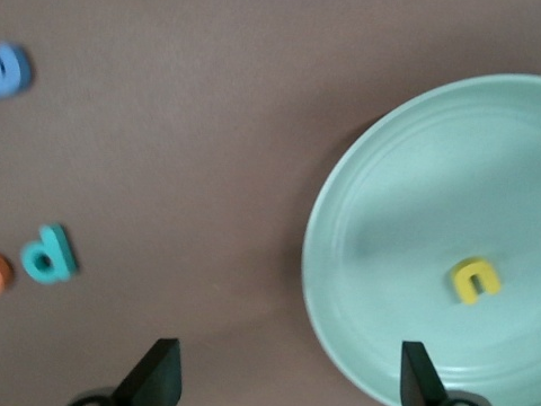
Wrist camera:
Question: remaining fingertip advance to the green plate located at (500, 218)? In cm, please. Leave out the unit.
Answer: 8.6

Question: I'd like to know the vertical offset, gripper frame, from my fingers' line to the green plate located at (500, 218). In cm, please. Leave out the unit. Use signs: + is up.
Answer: 3.8

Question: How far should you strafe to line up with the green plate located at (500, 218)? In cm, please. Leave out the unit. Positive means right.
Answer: 11.2

